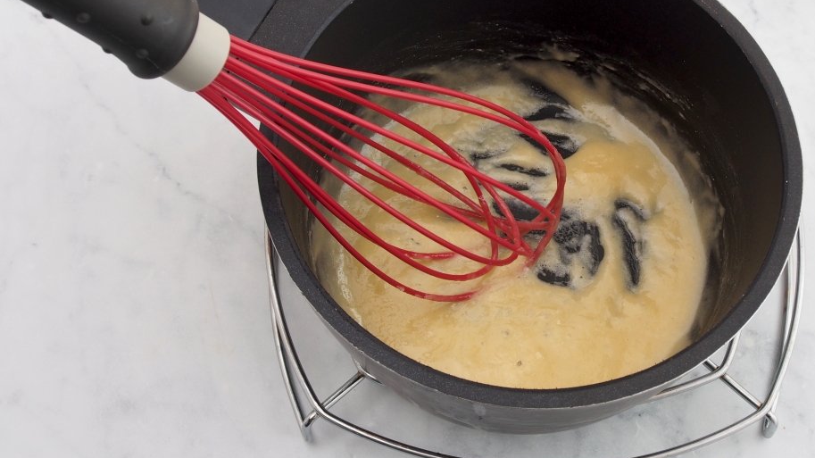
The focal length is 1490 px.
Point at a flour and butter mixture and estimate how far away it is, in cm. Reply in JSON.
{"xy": [588, 257], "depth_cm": 53.2}
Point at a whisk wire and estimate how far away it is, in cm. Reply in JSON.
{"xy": [342, 160], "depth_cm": 45.6}
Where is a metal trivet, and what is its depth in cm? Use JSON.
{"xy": [693, 380], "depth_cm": 51.9}
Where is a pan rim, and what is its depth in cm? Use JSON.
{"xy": [588, 391], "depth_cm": 43.2}
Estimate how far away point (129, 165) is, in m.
0.568
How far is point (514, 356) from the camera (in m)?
0.505
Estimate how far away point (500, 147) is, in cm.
55.9
